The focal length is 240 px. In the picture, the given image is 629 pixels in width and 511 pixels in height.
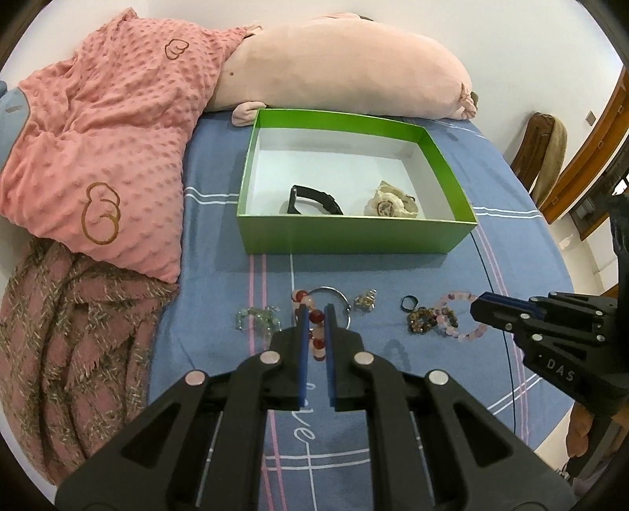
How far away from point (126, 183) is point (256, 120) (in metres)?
0.19

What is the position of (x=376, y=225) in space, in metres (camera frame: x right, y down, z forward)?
(0.062, -0.025, 0.237)

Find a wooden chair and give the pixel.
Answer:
(539, 149)

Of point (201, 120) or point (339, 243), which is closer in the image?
point (339, 243)

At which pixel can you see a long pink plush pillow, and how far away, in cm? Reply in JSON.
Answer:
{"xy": [342, 79], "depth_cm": 36.4}

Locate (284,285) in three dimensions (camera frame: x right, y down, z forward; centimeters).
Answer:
(-3.2, 3.7, 25.9)

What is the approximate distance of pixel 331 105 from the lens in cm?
40.8

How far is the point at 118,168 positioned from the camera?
17.3 centimetres

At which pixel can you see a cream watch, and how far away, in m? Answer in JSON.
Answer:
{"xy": [389, 204], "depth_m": 0.287}

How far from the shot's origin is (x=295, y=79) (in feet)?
1.19

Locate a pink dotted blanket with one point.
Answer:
(98, 149)

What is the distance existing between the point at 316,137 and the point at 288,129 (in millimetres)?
47

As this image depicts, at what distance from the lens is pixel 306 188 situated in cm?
30.0

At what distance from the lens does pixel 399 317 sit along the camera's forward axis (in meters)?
0.25

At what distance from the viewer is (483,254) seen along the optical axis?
31.6 cm

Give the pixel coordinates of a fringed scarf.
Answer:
(67, 342)

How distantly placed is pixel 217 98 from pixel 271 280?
367mm

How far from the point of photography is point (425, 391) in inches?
2.51

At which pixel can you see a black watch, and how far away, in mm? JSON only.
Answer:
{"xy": [315, 203], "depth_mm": 318}

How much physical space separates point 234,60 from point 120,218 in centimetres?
38.0

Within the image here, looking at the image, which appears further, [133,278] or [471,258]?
[471,258]

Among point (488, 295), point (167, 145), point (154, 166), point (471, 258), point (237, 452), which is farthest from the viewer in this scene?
point (471, 258)

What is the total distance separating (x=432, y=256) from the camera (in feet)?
0.99
